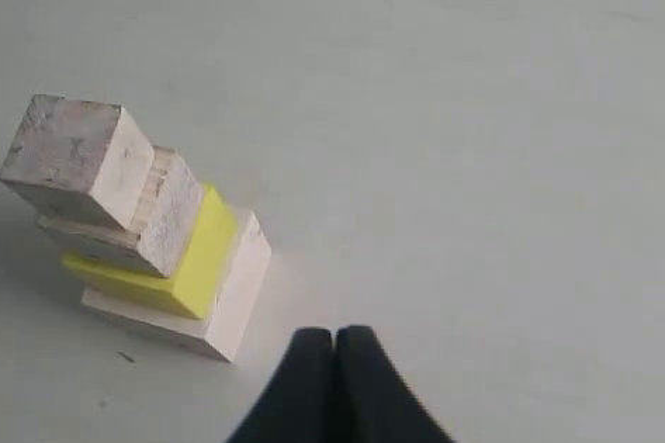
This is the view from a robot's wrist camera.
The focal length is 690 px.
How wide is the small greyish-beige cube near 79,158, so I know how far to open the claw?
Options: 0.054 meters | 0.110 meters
0.054 meters
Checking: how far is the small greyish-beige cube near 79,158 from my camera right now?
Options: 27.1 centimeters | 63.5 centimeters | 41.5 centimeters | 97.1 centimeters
27.1 centimeters
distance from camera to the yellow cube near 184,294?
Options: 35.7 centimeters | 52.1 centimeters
35.7 centimeters
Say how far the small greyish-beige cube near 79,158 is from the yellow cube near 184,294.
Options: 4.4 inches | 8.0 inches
4.4 inches
